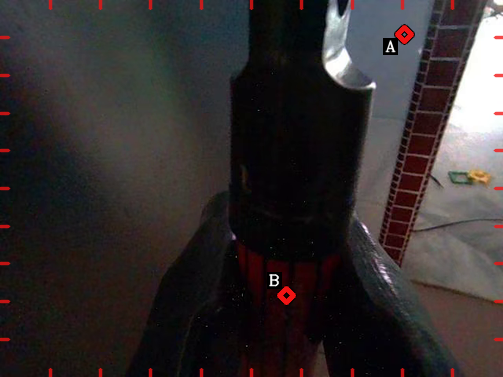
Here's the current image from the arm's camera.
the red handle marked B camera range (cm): 6.4
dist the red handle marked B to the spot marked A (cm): 57.8
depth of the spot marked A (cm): 51.8
